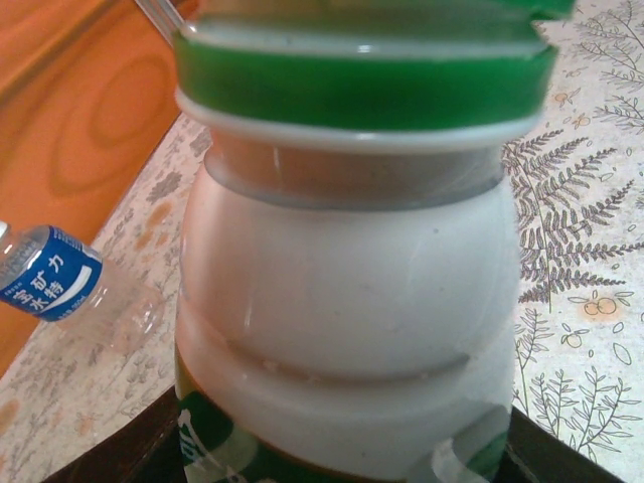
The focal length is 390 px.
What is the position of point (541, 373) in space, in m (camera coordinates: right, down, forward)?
(0.105, 0.064, 0.187)

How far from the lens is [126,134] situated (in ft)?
2.134

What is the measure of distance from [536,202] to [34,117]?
0.624m

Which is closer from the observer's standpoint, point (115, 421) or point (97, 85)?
point (115, 421)

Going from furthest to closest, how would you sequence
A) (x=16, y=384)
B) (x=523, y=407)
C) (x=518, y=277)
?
(x=16, y=384)
(x=518, y=277)
(x=523, y=407)

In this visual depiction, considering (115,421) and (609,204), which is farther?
(115,421)

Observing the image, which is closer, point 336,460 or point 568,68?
point 336,460

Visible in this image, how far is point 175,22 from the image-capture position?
705mm

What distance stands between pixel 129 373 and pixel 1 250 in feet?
0.454

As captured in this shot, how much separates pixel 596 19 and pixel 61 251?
0.457m

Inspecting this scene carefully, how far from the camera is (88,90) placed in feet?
1.974

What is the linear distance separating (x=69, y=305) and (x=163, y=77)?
56.0cm

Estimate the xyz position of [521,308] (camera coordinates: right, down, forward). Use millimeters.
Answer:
(107, 36, 210)

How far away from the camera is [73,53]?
586 mm

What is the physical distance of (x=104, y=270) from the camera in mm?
318

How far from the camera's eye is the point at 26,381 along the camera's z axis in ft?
1.340

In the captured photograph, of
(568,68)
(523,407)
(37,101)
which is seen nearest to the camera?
(523,407)

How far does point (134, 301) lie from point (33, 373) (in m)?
0.176

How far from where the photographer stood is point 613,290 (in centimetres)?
19.4

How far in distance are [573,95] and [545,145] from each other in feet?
0.170

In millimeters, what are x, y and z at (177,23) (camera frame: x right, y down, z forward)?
(-264, -394, 707)

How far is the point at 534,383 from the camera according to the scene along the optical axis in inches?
7.33

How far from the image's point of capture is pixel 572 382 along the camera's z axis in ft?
0.588
